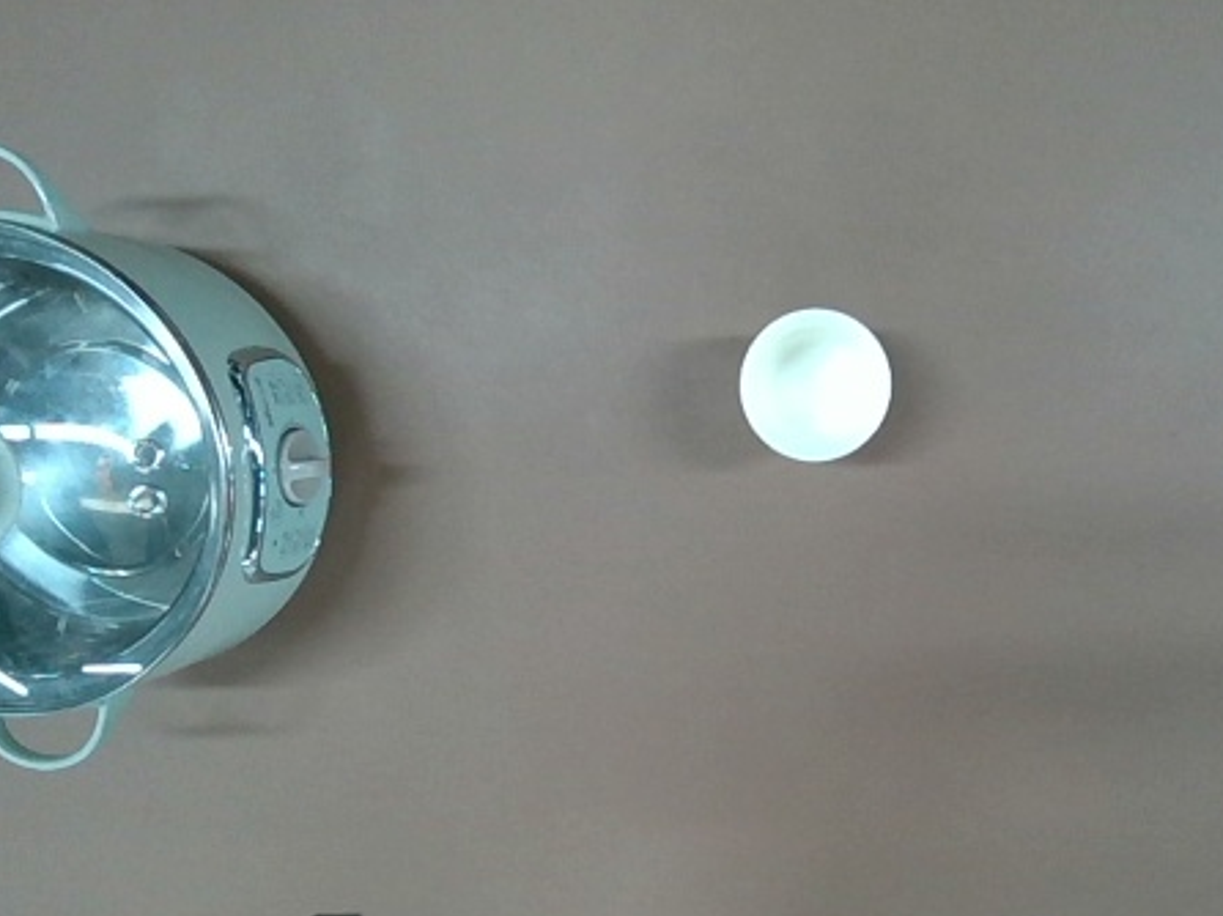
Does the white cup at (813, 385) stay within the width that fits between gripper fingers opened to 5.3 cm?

no

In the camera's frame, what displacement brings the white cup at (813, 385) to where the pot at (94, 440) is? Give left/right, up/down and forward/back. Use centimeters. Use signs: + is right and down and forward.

(-38.4, +2.9, -0.3)

